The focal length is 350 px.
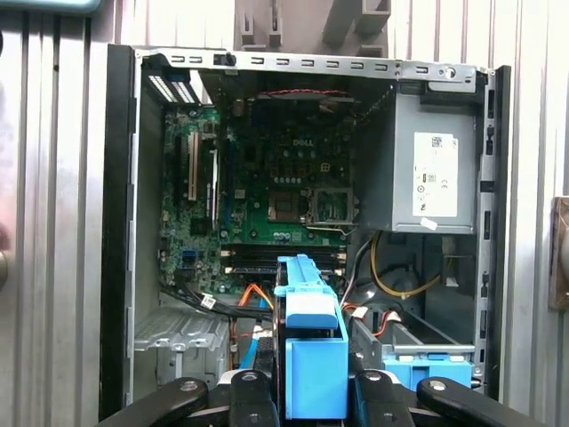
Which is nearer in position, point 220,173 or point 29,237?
point 220,173

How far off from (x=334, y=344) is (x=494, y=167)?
285mm

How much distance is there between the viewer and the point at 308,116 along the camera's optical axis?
1.274ft

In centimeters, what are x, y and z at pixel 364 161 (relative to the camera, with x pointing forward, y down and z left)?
(43.3, -6.9, -10.0)

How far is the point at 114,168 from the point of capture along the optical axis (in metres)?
0.299

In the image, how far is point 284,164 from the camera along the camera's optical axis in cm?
46.3

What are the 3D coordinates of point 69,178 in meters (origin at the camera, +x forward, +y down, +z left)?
(0.468, -0.053, 0.285)

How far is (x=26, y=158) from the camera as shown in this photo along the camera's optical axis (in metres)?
0.466

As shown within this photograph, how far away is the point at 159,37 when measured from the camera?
0.474 m

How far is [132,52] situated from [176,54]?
0.128ft

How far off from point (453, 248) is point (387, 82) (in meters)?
0.197

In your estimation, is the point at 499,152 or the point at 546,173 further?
the point at 546,173

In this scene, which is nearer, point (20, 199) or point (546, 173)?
point (20, 199)

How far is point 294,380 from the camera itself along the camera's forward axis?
0.116 metres

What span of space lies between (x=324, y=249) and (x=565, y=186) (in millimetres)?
367

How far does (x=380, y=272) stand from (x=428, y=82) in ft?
0.835

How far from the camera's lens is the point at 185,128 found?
1.499 ft

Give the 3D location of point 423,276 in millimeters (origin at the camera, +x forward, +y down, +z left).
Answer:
(478, 80, -192)

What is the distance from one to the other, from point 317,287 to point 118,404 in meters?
0.264

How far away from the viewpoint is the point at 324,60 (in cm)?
30.9

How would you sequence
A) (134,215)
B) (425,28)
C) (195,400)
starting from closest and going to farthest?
1. (195,400)
2. (134,215)
3. (425,28)

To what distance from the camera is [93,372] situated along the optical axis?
1.546ft

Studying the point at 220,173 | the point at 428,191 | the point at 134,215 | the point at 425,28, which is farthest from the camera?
the point at 425,28
